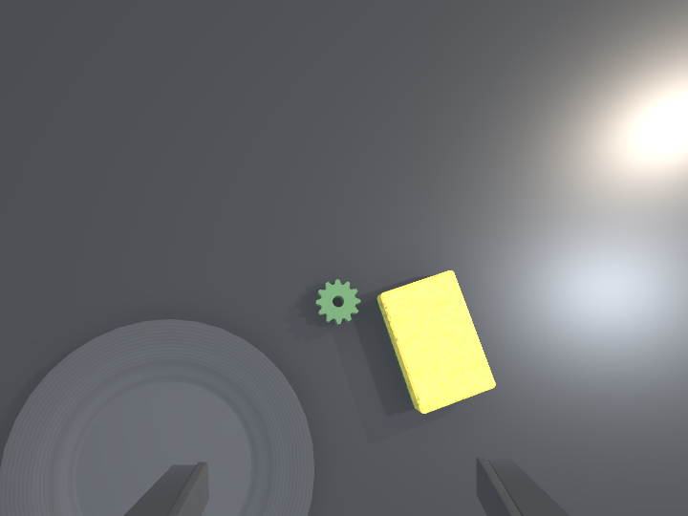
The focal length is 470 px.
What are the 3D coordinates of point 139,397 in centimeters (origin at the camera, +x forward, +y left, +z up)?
(37.2, 16.2, -11.1)

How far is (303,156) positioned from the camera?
0.421 m

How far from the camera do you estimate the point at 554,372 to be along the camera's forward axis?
406 millimetres

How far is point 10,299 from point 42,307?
0.026m

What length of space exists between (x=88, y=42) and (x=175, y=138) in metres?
0.121

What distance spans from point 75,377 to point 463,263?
0.330 metres

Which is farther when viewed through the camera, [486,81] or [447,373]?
[486,81]

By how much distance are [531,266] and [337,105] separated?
0.751 feet

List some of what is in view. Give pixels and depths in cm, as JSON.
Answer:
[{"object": "gear", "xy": [343, 295], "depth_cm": 38.5}, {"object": "plate", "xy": [157, 423], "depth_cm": 37.0}, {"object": "sponge", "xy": [435, 342], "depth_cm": 37.3}]

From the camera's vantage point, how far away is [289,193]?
414 mm

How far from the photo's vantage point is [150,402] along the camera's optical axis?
1.221 feet

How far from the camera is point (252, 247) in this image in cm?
40.4

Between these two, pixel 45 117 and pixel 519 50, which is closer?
pixel 45 117

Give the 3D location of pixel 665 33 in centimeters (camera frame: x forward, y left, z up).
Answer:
(47.3, -32.5, 22.6)

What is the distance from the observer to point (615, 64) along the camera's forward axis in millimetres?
463

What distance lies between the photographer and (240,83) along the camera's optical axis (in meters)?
0.428

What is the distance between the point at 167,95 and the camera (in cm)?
42.1

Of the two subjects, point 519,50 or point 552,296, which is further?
point 519,50
